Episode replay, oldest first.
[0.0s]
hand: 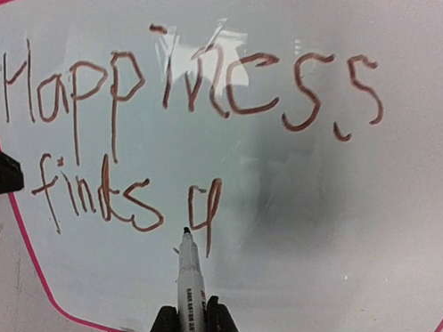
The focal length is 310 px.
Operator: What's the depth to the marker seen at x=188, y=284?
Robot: Roughly 4.1 in.
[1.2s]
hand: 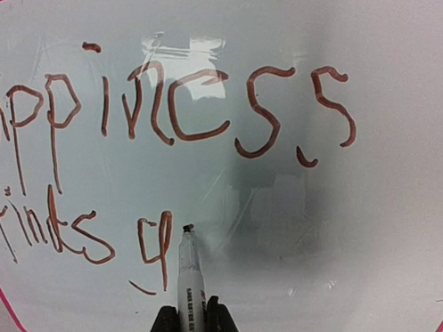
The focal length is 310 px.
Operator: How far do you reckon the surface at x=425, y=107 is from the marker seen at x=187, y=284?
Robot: Roughly 5.0 in.
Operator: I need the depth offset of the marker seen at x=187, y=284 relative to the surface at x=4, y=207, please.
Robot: Roughly -2.3 in.
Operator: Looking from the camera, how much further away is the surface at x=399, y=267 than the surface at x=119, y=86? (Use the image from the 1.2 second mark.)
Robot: Roughly 1.1 in.
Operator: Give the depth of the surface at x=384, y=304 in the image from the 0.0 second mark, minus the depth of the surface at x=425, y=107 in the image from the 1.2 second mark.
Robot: 2.9 in.
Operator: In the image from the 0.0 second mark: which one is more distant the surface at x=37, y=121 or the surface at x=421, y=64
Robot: The surface at x=37, y=121.
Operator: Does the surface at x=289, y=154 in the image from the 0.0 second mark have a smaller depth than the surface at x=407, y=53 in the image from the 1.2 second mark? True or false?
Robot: False.
